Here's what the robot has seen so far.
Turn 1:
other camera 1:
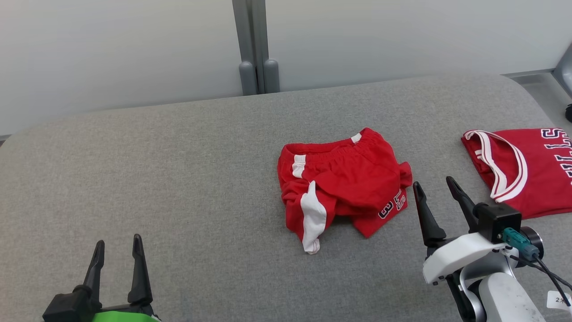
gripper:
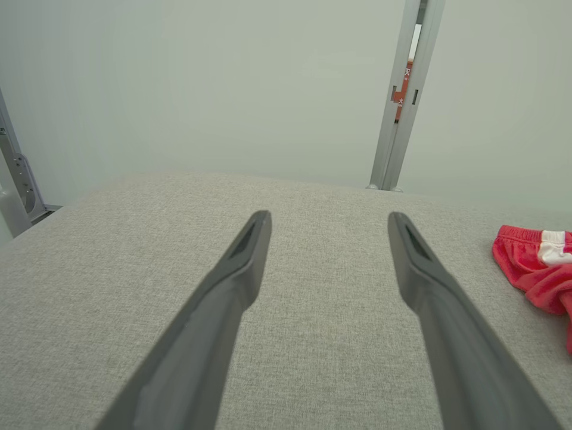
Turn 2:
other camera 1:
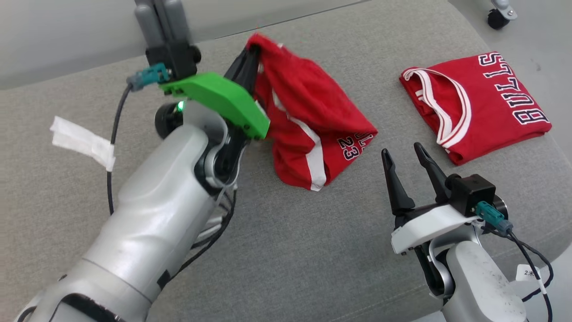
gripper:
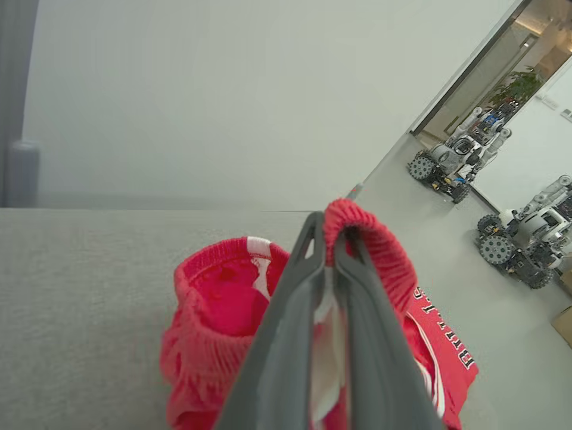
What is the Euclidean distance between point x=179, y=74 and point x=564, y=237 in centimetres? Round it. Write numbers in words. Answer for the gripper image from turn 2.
Two hundred eighty-six centimetres
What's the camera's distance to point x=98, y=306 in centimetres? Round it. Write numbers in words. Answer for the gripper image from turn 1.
Twenty-five centimetres
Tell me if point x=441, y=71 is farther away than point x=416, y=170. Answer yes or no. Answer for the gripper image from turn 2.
No
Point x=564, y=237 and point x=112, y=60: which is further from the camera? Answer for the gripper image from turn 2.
Point x=564, y=237
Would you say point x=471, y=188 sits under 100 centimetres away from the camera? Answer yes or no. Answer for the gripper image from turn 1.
Yes
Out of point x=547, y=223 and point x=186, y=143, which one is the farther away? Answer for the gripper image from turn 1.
Point x=186, y=143
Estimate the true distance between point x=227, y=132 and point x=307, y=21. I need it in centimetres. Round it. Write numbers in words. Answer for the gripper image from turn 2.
Twenty-seven centimetres
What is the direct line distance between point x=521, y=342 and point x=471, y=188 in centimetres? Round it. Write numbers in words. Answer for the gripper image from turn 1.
Sixty-five centimetres
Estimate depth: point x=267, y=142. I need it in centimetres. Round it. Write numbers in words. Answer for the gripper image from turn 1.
Seventy-six centimetres
